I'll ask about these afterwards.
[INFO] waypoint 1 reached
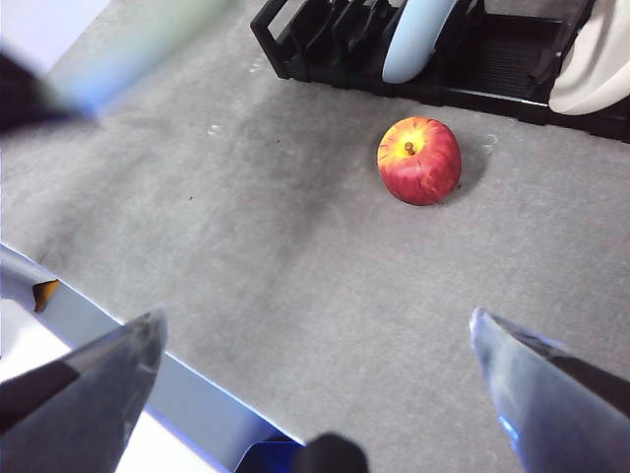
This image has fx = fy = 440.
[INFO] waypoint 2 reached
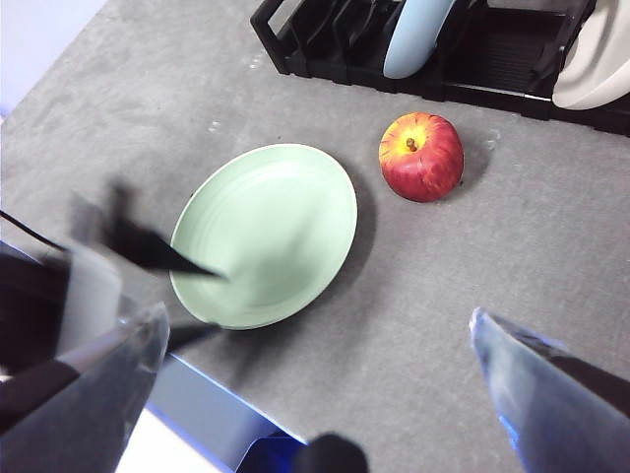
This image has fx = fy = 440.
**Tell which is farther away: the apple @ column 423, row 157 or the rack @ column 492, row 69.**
The rack

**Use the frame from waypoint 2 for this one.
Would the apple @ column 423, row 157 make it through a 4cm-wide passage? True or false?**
False

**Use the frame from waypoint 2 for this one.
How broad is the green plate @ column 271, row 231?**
20cm

